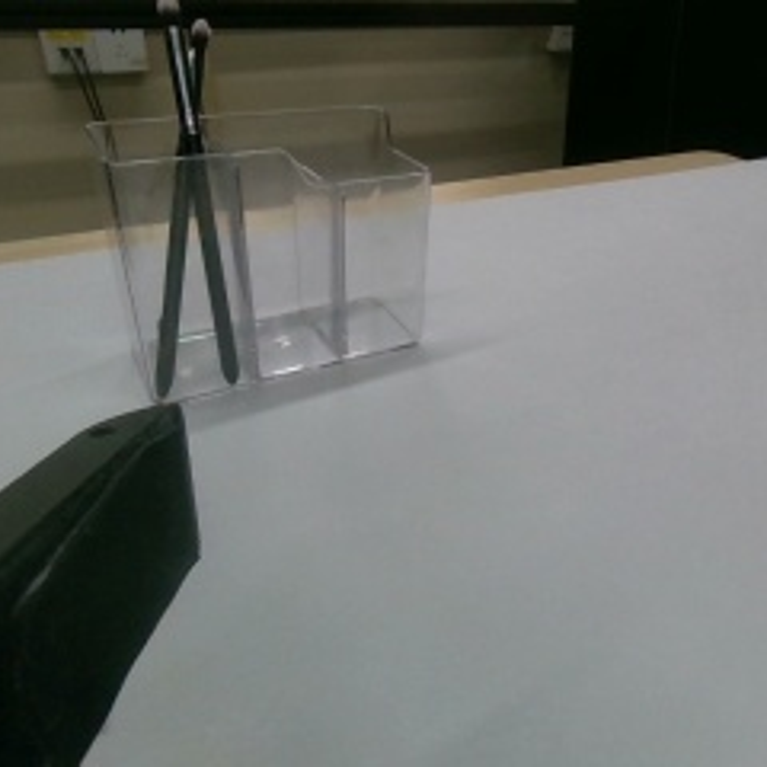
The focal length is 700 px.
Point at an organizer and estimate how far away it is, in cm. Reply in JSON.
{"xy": [308, 186], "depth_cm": 26.9}
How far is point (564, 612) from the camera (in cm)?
21.3
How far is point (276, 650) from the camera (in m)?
0.196
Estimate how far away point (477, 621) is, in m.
0.208
